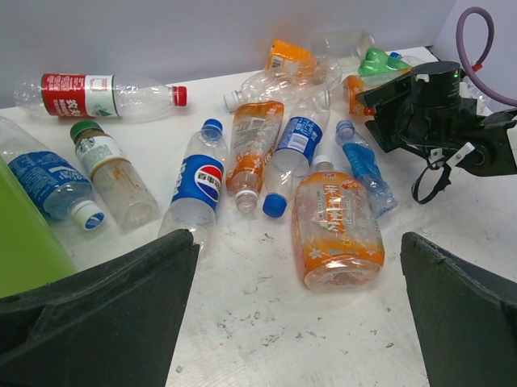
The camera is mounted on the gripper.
If the cap at pixel (87, 215) tows the orange juice bottle at pixel (334, 229) behind it, which way is the pair heading in the image, left or right? Answer in JSON.
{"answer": "left"}
If the orange juice bottle at pixel (334, 229) slid into the cap at pixel (87, 215), which way would the cap at pixel (87, 215) get knocked from the camera's view, right or left? Answer in JSON.
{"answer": "left"}
